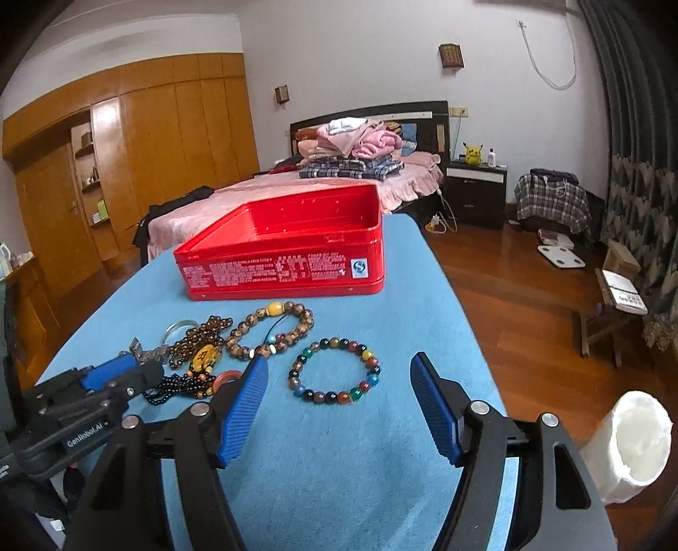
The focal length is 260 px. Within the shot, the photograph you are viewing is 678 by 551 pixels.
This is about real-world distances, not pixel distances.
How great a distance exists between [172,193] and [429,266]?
134.82 inches

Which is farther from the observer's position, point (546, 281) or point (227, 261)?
point (546, 281)

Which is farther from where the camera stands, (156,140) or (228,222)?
(156,140)

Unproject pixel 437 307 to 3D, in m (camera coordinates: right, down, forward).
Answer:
(0.090, 0.017, 0.228)

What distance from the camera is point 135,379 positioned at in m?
0.132

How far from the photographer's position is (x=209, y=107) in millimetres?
2584

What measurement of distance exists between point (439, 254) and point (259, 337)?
4.666 feet

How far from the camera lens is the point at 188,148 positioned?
259.4 centimetres

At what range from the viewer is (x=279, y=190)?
1273 millimetres

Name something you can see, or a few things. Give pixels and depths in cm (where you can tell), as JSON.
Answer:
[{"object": "brown bead bracelet", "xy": [271, 329]}, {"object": "white roll", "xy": [632, 445]}, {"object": "open red tin box", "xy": [284, 263], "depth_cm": 25.3}, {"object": "multicolour bead bracelet", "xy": [335, 371]}]

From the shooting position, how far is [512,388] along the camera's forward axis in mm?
640

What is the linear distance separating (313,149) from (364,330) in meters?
1.567

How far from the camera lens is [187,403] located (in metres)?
0.164

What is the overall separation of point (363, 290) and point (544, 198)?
79.18 inches

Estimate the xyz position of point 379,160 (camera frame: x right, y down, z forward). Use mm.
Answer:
(224, -723, 1332)

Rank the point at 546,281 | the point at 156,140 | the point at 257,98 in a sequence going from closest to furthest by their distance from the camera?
the point at 546,281 → the point at 156,140 → the point at 257,98

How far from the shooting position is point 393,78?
185.3 centimetres

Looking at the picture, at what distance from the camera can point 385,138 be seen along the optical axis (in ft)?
4.170
